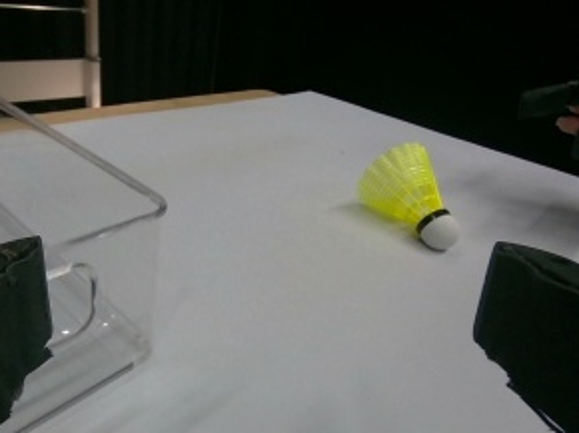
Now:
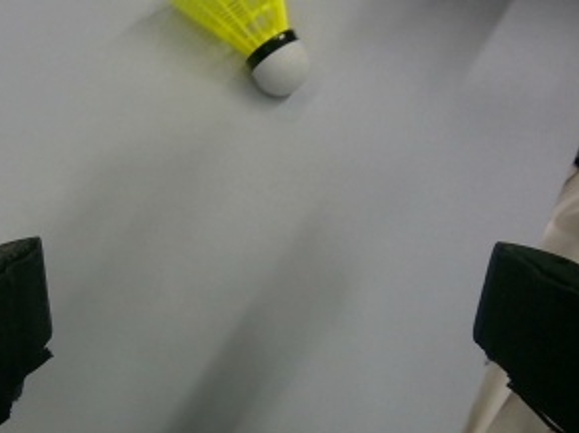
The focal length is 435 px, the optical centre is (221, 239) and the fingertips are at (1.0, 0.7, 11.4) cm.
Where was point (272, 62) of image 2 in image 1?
[436, 223]
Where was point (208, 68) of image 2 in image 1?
[386, 233]
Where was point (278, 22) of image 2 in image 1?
[436, 205]
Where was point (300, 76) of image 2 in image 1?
[454, 236]
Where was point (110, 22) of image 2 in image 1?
[319, 204]
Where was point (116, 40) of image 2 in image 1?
[320, 214]
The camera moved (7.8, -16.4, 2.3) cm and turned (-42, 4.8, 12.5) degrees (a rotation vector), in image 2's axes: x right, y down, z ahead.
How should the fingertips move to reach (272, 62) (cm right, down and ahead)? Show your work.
Same point in image 1: (436, 223)
Lens distortion: small
Without the rotation = (436, 223) rotated by (42, -4.8, -12.5) degrees = (417, -242)
Shift in y = -242 - 62 = -304 px
Pixels from centre = -242 - 239 = -481 px
Depth = (focal length × move down - pixels from centre × move ahead) / shift = (435 × (-16.4) - (-481) × 2.3) / (-304) = (-7134 - (-1106.3)) / (-304) = -6027.7 / (-304) = 19.8 cm
Right of the camera = (x - centre x) × depth / focal length = (272 - 221) × 19.8 / 435 = 2.3 cm
Down from the camera = (y - centre y) × depth / focal length = (62 - 239) × 19.8 / 435 = -8.1 cm
Offset = (right, down, depth) - fingertips = (2.3, -8.1, 19.8) - (1.0, 0.7, 11.4) = (1.3, -8.8, 8.4) cm
Would the fingertips close on that exact spot? no
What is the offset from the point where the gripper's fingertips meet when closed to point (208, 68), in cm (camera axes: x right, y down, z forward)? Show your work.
Same point in image 1: (386, 233)
Lens distortion: small
Without the rotation = (386, 233) rotated by (42, -4.8, -12.5) degrees = (349, -207)
Shift in y = -207 - 68 = -275 px
Pixels from centre = -207 - 239 = -446 px
Depth = (focal length × move down - pixels from centre × move ahead) / shift = (435 × (-16.4) - (-446) × 2.3) / (-275) = (-7134 - (-1025.8)) / (-275) = -6108.2 / (-275) = 22.2 cm
Right of the camera = (x - centre x) × depth / focal length = (208 - 221) × 22.2 / 435 = -0.7 cm
Down from the camera = (y - centre y) × depth / focal length = (68 - 239) × 22.2 / 435 = -8.7 cm
Offset = (right, down, depth) - fingertips = (-0.7, -8.7, 22.2) - (1.0, 0.7, 11.4) = (-1.7, -9.4, 10.8) cm
Would the fingertips close on that exact spot? no
